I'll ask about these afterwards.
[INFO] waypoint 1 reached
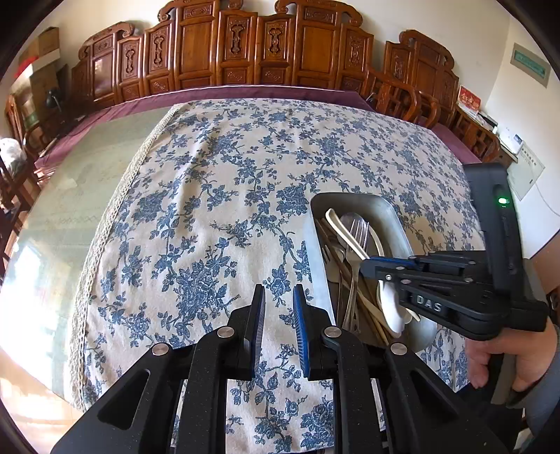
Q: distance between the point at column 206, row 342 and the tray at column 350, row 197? Around 0.257 meters.
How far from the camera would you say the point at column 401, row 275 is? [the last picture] Around 0.155 meters.
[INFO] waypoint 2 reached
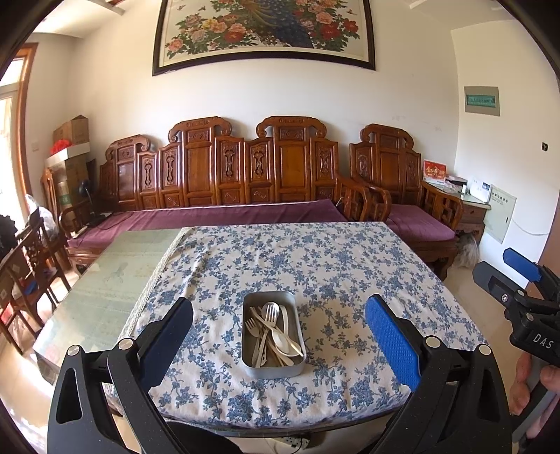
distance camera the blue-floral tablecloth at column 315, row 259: Around 0.739 meters.
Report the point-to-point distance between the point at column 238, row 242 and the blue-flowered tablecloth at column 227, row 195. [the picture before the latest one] Around 0.090 meters.
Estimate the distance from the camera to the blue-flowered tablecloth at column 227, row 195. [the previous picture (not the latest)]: Around 0.324 meters.
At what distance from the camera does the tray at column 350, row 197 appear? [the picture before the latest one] Around 0.277 meters.
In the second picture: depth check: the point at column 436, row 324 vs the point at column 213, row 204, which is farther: The point at column 213, row 204.
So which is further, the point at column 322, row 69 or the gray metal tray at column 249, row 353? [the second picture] The point at column 322, row 69.
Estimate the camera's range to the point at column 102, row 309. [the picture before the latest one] Around 0.198 meters.
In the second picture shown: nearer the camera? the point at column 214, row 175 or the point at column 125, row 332 The point at column 125, row 332.
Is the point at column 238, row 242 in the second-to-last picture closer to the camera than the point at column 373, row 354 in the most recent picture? Yes.
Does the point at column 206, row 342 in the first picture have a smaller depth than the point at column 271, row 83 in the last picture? Yes.
